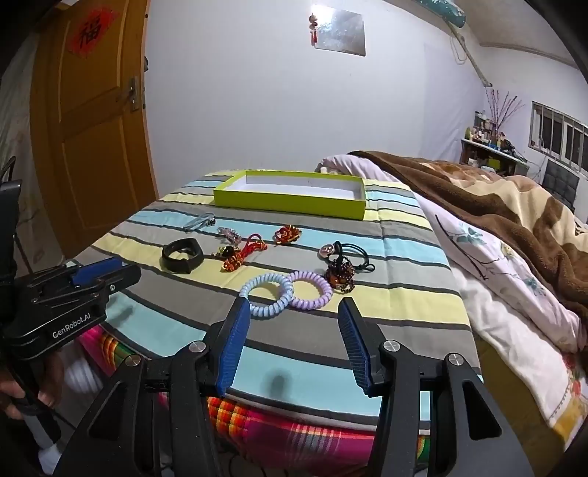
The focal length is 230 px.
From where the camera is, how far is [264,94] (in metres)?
1.178

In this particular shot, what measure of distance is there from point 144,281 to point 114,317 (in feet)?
0.212

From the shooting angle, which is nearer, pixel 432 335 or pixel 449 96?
pixel 432 335

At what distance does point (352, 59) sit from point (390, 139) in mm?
712

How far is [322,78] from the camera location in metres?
1.189

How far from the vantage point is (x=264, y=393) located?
0.136 meters

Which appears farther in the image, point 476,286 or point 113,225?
point 113,225

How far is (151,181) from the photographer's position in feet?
3.196

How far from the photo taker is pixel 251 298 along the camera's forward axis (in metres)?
0.220

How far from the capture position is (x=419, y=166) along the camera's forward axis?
0.729m

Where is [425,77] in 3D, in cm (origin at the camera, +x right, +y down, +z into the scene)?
(114.1, -145.1, 127.9)

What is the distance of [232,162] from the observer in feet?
4.486

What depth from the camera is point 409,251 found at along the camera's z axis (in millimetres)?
282

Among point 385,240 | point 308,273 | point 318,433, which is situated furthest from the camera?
point 385,240

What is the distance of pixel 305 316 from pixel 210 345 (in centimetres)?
13.3

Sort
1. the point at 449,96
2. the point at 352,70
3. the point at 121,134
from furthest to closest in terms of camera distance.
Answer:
the point at 449,96, the point at 352,70, the point at 121,134

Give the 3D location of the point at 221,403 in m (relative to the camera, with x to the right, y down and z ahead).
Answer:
(-0.050, 0.111, 0.126)

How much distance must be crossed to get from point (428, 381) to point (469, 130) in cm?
271.6

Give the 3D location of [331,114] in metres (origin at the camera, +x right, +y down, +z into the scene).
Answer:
(0.264, -0.906, 1.344)

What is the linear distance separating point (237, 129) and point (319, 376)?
1.438 m

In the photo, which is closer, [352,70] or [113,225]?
[113,225]

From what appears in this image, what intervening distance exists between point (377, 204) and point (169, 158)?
135.9cm

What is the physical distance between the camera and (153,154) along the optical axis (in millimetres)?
1185
